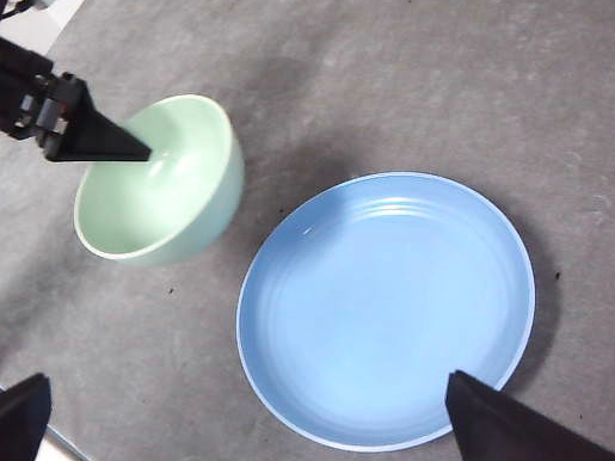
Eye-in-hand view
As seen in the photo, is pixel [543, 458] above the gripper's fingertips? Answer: No.
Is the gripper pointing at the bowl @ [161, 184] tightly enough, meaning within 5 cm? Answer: No
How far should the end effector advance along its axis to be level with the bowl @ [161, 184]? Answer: 32.7 cm in the pointing direction.
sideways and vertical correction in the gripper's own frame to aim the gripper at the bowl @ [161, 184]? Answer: The gripper should go 7.1 cm left and 2.9 cm down.
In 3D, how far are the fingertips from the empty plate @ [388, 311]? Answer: It's 26.4 cm.
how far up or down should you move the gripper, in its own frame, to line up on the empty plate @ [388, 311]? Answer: You'd move 9.4 cm down.
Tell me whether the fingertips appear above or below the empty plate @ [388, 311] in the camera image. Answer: The fingertips appear below the empty plate @ [388, 311] in the camera image.
